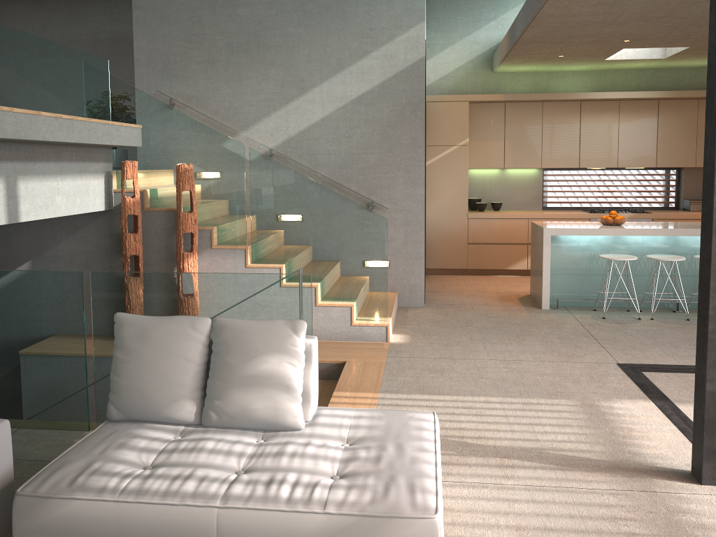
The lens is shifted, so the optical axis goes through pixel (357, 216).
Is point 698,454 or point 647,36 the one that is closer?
point 698,454

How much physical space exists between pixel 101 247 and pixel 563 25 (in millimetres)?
4942

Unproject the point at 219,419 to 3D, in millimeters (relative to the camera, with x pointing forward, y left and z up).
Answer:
(2828, 635, -927)

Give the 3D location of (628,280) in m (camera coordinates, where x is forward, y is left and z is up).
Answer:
(6.82, -2.98, -0.70)

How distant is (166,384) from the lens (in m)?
2.86

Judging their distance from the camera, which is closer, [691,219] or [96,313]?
[96,313]

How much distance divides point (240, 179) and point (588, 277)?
396 centimetres

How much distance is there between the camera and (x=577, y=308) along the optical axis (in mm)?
6815

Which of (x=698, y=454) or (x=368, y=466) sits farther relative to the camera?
(x=698, y=454)

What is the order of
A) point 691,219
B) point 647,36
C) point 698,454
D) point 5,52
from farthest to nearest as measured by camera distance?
1. point 691,219
2. point 647,36
3. point 5,52
4. point 698,454

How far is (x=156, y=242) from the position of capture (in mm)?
5732

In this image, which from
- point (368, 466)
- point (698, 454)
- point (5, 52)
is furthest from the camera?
point (5, 52)

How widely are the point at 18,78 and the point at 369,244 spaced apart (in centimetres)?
304

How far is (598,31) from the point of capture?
6349 mm

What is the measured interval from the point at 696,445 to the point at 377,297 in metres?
2.96

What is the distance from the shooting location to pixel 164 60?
7.03 m

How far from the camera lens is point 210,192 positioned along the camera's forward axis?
5.73m

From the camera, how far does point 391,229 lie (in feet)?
22.6

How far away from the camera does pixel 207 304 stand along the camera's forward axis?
359cm

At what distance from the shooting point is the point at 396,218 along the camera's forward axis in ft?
22.6

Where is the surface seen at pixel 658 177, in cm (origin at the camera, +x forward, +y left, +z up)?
(921, -448, 58)

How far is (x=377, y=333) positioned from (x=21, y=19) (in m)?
8.29

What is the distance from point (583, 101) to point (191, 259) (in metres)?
6.03
